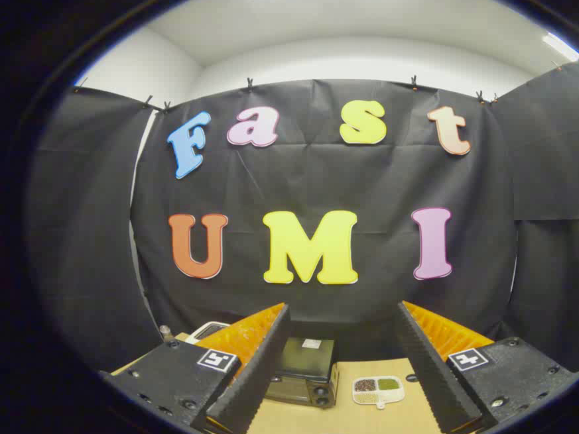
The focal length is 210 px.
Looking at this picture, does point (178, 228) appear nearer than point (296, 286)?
No

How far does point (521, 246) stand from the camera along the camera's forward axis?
0.480m

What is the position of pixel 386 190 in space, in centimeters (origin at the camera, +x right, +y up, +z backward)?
(34.7, 11.4, -71.5)

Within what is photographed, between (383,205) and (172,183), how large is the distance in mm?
956

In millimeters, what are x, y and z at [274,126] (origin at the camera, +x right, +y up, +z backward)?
(-87, 437, -841)

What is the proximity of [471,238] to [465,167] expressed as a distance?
0.347m

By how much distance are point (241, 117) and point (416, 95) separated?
0.834 metres

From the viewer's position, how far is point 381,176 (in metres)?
0.730

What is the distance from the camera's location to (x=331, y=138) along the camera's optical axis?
30.87 inches

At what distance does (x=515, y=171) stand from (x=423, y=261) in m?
0.691

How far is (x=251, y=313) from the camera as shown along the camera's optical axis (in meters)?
0.771

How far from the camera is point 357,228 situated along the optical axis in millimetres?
730

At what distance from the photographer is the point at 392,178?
2.342 feet

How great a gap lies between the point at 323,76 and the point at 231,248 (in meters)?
1.003

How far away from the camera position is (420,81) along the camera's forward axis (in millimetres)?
721

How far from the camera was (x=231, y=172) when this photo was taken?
33.86 inches

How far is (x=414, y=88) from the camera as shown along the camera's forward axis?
727 mm

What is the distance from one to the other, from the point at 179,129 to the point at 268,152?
0.603 metres

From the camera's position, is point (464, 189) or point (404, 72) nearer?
point (464, 189)

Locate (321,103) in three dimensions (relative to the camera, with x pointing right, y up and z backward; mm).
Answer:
(107, 575, -806)
